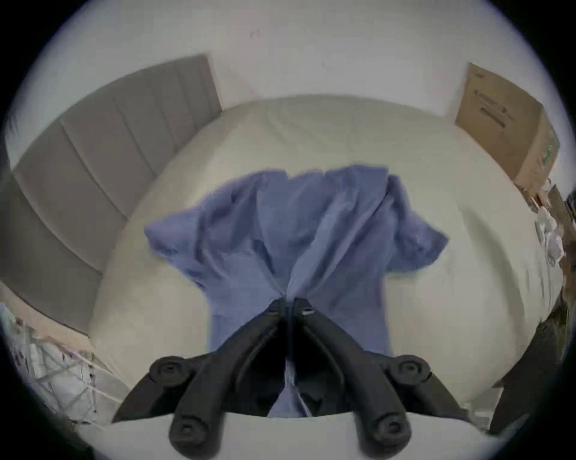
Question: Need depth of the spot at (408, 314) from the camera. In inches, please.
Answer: It's roughly 6.1in from the lens.

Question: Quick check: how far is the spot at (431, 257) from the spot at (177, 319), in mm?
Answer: That's roughly 364mm.

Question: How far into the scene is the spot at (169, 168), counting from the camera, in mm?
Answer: About 386mm from the camera.

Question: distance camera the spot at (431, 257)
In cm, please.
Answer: Its depth is about 19.1cm.

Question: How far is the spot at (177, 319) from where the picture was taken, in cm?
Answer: Estimated at 17.3cm.

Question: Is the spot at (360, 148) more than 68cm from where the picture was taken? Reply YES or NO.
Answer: NO

